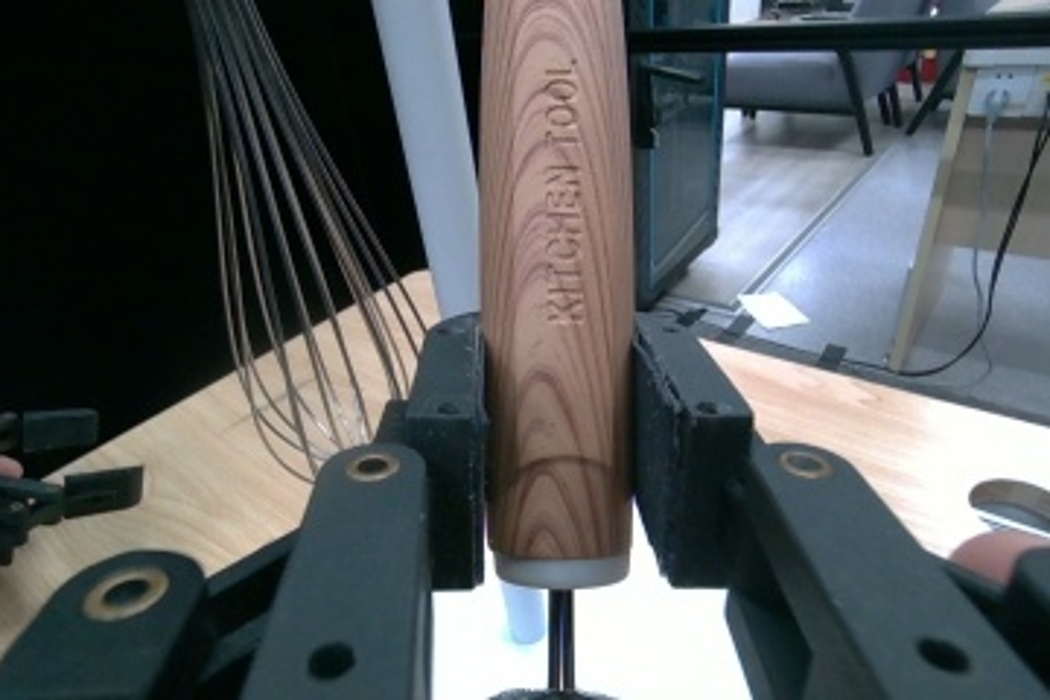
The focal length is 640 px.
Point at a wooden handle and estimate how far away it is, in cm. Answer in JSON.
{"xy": [555, 126], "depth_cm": 9.4}
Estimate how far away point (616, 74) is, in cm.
10.0
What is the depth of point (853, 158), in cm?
287.9
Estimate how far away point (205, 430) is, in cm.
48.9
